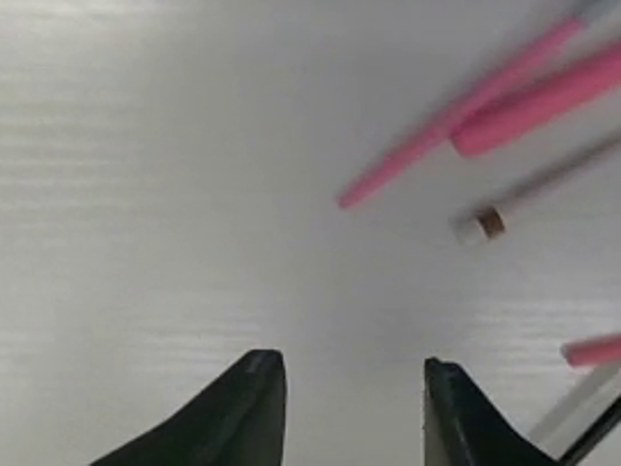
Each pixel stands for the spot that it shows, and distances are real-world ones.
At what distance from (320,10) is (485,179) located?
6.8 cm

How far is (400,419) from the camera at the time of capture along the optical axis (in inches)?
11.28

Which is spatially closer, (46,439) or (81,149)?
(81,149)

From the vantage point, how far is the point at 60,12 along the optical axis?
24.0cm

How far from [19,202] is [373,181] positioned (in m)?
0.099

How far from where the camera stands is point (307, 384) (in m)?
0.279

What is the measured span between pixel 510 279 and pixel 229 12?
0.115m

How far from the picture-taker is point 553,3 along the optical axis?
25.0 cm

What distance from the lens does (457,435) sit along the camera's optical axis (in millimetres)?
104

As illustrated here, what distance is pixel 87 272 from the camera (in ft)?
0.858

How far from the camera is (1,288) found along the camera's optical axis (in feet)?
0.856

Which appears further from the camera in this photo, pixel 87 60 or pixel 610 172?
pixel 610 172

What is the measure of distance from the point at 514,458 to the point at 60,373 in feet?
0.657

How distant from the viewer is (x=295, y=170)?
10.17 inches

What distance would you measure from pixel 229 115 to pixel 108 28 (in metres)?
0.038

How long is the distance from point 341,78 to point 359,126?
1.4cm

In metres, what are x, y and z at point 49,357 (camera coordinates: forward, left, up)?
(0.268, 0.076, -0.037)

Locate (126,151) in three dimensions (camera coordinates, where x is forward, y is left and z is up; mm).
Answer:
(253, 50, 22)

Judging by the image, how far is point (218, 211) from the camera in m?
0.260

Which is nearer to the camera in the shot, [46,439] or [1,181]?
[1,181]

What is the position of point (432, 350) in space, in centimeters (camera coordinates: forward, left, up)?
(28.0, -3.9, -3.7)
